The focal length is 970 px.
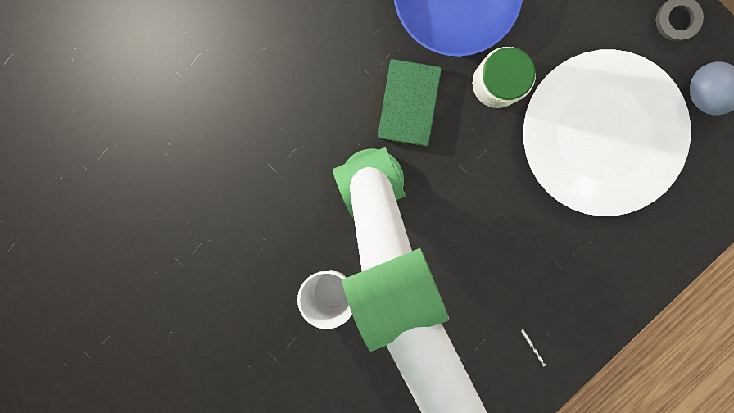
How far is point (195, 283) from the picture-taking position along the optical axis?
1292mm

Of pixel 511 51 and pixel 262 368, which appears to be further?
pixel 262 368

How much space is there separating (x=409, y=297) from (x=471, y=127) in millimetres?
555

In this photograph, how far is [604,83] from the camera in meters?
1.25

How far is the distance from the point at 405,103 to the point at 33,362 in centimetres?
60.7

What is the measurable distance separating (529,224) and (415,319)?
0.55 meters

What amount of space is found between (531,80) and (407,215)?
0.26m

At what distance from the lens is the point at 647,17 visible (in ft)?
4.11

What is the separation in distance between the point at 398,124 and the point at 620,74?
0.960 ft

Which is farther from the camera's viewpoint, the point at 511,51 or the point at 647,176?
the point at 647,176

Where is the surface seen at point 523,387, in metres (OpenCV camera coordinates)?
(0.207, 0.239, 1.281)

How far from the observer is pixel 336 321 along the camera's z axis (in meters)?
1.21

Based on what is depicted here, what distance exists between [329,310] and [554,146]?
14.23 inches

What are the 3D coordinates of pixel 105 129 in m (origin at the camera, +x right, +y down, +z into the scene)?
(-0.347, -0.102, 1.286)

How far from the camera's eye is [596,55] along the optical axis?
4.058ft

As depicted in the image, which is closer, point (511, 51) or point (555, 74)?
point (511, 51)

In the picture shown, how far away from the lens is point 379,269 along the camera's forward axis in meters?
0.77

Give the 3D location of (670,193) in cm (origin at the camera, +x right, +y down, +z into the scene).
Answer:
(39.5, -1.7, 126.1)

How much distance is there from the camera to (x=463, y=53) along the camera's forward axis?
4.019 ft

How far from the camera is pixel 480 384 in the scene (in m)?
1.28

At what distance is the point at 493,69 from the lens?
1.12m
